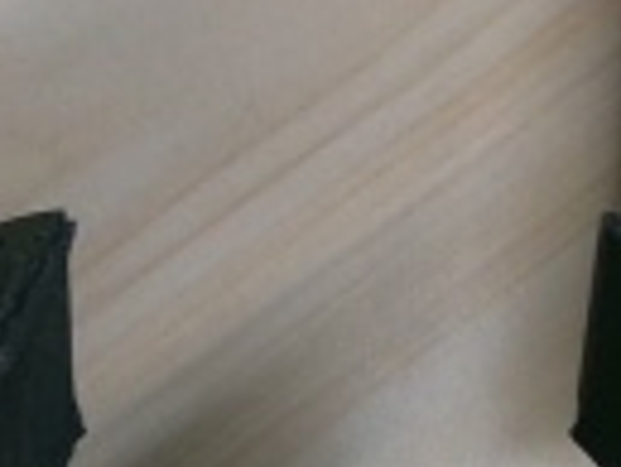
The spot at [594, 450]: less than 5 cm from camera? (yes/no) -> no
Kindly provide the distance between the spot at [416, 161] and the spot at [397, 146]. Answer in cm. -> Just about 0.4 cm.
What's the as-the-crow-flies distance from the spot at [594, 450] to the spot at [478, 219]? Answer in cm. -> Around 5.5 cm.
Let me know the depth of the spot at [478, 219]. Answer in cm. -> Depth: 15.4 cm.
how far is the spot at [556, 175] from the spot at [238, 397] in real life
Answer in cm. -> They're about 6.0 cm apart.
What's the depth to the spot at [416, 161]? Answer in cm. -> 15.3 cm or so.
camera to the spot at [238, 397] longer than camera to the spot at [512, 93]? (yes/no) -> no
